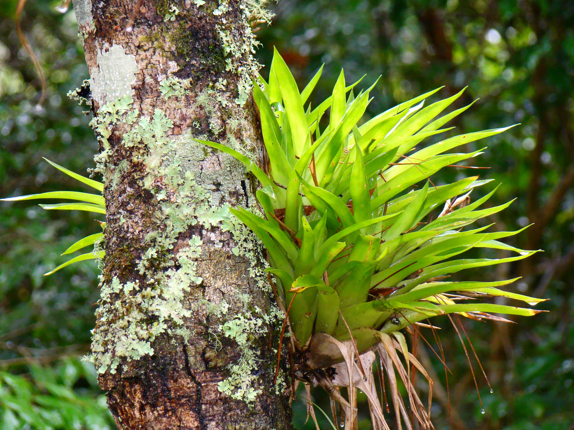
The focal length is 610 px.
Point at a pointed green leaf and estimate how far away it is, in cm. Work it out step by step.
Location: (291, 104)
Opposite edges: (274, 47), (302, 153)
Apparent span = sqrt((302 - 274)**2 + (153 - 47)**2) = 110 px
Actual span ~ 13.6 cm
Distance = focal length * actual span / apparent span = 610 * 13.6 / 110 = 75.4 cm
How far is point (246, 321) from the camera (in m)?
0.662
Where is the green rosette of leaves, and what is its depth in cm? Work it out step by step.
Location: (368, 215)
Opposite edges: (262, 78), (441, 314)
Apparent span = sqrt((441 - 262)**2 + (314 - 78)**2) = 296 px
Actual span ~ 35.8 cm
Distance = focal length * actual span / apparent span = 610 * 35.8 / 296 = 73.8 cm
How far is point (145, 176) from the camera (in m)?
0.683
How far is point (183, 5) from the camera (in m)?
0.700
